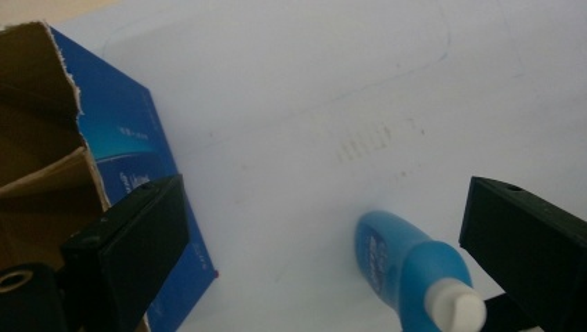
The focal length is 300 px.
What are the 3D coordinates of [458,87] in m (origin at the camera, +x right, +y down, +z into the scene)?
(0.198, -0.094, 0.358)

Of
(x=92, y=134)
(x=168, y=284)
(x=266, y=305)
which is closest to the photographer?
(x=92, y=134)

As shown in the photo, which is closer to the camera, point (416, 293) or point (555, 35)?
point (416, 293)

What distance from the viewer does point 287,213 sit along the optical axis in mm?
355

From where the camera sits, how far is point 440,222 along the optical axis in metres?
0.357

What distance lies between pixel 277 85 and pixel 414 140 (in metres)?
0.176

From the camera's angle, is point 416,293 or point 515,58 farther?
point 515,58

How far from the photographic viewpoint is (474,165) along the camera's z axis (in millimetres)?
358

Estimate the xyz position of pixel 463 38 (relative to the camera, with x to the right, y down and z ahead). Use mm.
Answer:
(204, -155, 359)

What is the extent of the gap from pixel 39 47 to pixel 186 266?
0.211 m

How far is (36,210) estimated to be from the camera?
9.77 inches

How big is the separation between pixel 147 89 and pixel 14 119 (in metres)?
0.124

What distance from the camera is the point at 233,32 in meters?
0.357

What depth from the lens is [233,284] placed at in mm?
352

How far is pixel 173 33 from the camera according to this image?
356 millimetres

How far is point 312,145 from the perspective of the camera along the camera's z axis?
1.170 ft

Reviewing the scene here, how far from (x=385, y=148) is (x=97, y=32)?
1.210 feet

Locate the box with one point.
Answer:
(75, 172)
